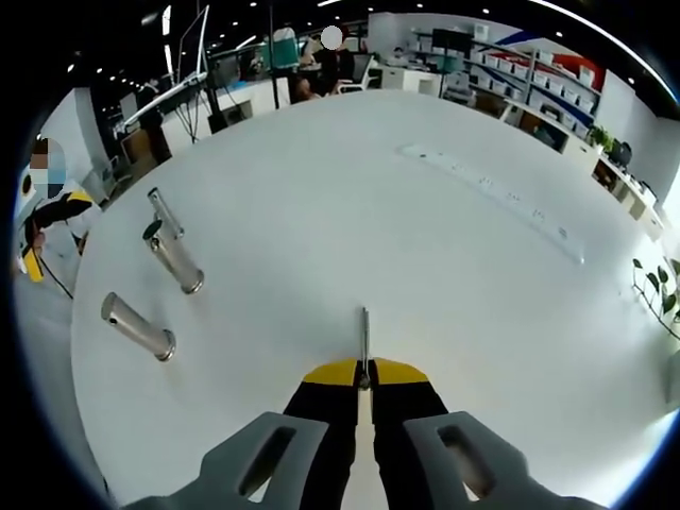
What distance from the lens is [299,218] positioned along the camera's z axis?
0.21 m

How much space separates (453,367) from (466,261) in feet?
0.29

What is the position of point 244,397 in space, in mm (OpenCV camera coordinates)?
(-67, 85, 108)

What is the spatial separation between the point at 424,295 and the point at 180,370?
0.19 m

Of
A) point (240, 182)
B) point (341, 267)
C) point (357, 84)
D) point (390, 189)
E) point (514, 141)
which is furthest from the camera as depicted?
point (357, 84)

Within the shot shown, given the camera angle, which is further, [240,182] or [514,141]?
[514,141]

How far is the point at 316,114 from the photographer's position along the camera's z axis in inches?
17.68

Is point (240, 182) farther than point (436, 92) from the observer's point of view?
No

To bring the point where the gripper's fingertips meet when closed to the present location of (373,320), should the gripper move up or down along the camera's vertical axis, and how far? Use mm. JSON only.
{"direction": "up", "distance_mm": 22}

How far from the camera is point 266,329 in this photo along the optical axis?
5.44 inches

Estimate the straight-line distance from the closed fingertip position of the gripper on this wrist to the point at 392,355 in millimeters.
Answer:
20

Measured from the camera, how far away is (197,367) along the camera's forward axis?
11.6 centimetres

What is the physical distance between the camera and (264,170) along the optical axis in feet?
0.89

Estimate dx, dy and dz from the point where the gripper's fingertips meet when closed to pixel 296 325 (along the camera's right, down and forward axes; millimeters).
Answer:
(-42, -19, 16)

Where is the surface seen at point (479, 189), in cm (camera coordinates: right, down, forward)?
(15.9, -8.9, 24.5)

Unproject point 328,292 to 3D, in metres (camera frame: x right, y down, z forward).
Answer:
(-0.018, 0.023, 0.157)

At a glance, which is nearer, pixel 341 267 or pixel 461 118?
pixel 341 267

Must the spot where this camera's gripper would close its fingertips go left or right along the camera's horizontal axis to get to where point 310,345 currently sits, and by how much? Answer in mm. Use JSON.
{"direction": "left", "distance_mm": 31}

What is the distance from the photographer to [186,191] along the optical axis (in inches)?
10.14

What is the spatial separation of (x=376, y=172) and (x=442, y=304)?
0.589 ft

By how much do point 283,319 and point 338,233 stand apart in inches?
3.45

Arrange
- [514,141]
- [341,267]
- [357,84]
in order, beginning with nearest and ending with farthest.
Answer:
[341,267]
[514,141]
[357,84]

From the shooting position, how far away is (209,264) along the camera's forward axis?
0.17 metres

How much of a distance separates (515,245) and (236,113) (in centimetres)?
247.3

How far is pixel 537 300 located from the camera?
0.15 meters

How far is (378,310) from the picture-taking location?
148 mm

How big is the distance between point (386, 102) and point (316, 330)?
0.66 meters
